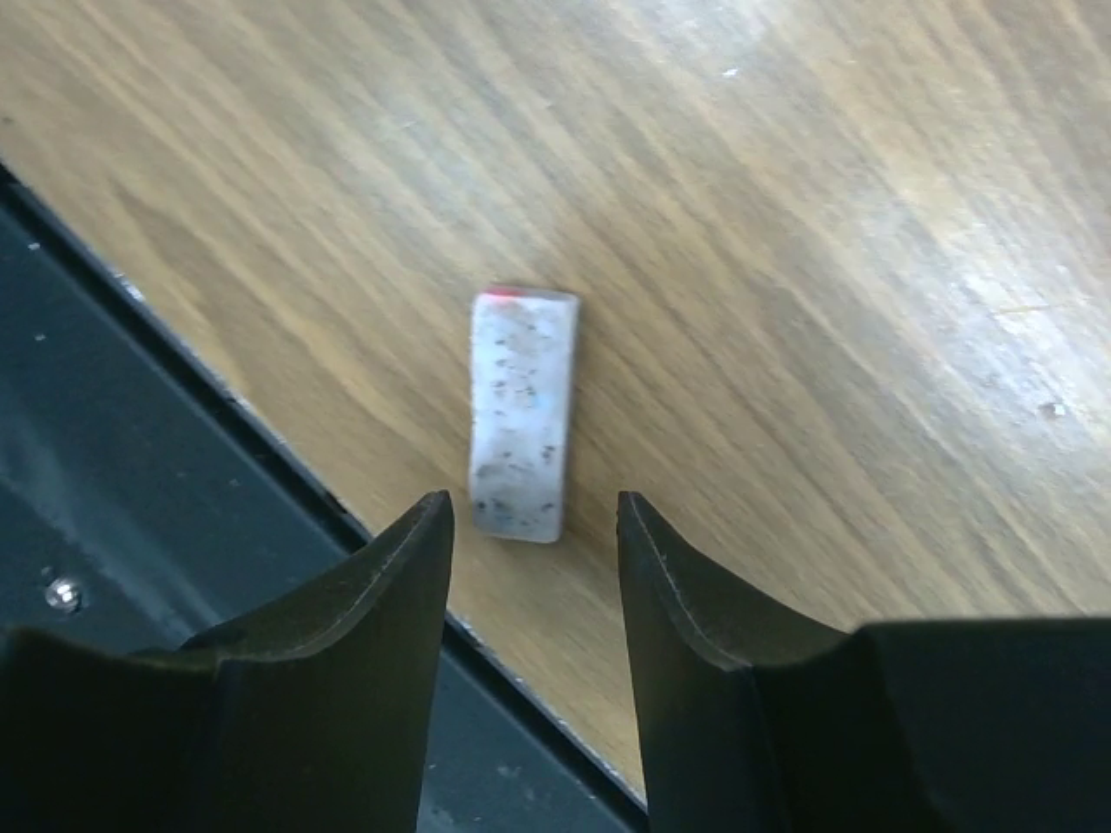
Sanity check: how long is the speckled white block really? Tip to tip, the speckled white block measures about 5.4cm.
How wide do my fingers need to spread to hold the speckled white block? Measured across, the speckled white block comes to 2.0cm.
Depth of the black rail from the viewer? Looking through the camera, the black rail is about 17.1cm away.
